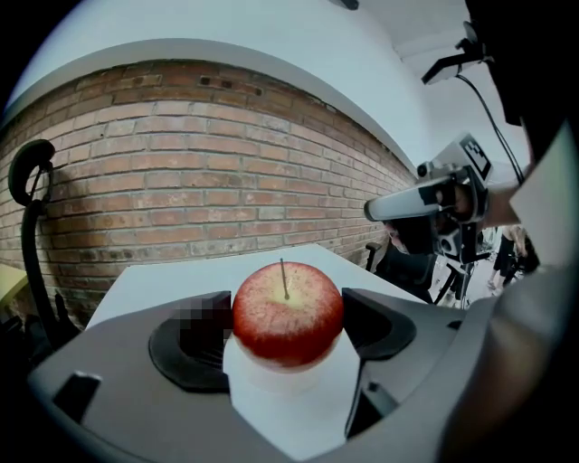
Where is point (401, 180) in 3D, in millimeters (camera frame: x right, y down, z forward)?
(1208, -534, 1191)

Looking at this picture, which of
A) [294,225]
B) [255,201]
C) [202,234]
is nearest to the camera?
[202,234]

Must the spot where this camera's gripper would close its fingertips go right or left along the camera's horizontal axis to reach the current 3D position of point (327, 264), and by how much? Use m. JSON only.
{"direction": "right", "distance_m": 0.130}

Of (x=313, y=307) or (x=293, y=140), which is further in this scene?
(x=293, y=140)

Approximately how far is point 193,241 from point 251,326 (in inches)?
17.91

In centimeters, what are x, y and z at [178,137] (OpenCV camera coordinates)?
(-33.3, -27.6, 29.5)

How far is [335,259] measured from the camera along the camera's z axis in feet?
1.735

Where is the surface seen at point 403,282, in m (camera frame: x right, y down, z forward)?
(0.941, 0.442, 0.901)

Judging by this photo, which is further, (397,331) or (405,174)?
(405,174)

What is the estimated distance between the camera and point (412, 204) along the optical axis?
0.107 m

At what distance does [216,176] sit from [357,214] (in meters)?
0.821

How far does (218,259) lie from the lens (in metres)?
0.449

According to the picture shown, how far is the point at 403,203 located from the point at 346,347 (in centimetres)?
26.3

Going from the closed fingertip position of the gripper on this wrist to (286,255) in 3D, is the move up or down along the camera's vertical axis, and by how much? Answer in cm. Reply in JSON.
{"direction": "down", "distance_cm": 5.0}

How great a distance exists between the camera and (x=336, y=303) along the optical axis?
0.070 metres

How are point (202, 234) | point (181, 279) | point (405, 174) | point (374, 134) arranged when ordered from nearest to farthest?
point (181, 279)
point (202, 234)
point (374, 134)
point (405, 174)

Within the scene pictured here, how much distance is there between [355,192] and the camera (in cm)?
77.6

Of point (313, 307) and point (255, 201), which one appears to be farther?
point (255, 201)

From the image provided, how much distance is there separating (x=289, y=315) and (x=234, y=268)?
404 mm

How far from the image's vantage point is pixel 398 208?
0.117 meters

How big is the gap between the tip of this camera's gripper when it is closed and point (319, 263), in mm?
402

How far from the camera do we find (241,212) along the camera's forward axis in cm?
46.4

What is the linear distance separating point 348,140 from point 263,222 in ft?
2.109

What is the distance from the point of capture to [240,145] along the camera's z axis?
0.399 metres

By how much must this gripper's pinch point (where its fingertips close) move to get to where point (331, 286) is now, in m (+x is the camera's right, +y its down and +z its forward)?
(0.017, -0.019, -0.033)

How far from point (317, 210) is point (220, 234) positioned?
17.36 inches

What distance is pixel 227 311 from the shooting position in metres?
0.071
